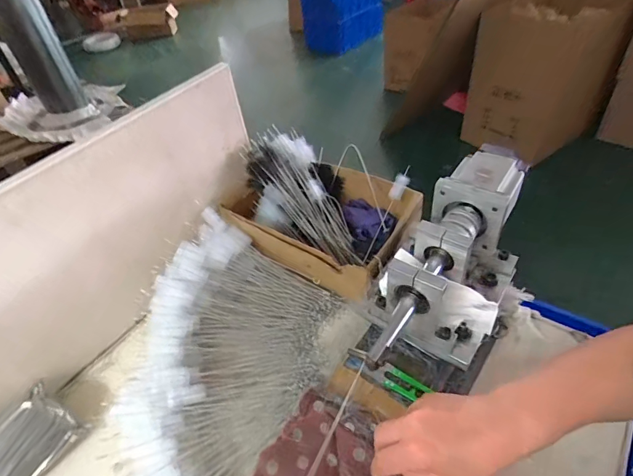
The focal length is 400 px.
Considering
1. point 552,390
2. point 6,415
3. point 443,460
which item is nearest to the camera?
point 443,460

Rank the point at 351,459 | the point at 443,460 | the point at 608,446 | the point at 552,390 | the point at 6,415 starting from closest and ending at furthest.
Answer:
1. the point at 443,460
2. the point at 552,390
3. the point at 351,459
4. the point at 608,446
5. the point at 6,415

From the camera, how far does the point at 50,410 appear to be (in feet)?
1.542

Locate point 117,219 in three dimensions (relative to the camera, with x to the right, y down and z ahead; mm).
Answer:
(-260, -24, 522)

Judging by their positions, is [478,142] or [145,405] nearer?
[145,405]

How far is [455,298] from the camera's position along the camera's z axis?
469 mm

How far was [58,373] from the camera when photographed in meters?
0.537

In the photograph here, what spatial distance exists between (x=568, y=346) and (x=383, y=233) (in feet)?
0.940

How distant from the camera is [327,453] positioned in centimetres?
39.7

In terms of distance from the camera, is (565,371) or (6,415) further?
(6,415)

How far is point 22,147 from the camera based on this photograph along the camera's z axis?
2.330m

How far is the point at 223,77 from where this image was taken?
60.0 centimetres

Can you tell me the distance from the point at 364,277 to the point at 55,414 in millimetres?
406

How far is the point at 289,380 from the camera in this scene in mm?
510

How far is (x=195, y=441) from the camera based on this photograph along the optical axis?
441mm

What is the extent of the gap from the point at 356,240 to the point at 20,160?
8.087 ft

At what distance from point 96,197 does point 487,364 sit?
20.57 inches

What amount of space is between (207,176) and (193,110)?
10.0 centimetres

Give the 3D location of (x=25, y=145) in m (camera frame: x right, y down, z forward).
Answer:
(-1.697, -0.541, 2.338)

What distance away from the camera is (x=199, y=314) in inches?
21.90

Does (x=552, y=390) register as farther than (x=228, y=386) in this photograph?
No

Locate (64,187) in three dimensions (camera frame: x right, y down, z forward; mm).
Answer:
(-287, -58, 456)

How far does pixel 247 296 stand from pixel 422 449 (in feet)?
1.101
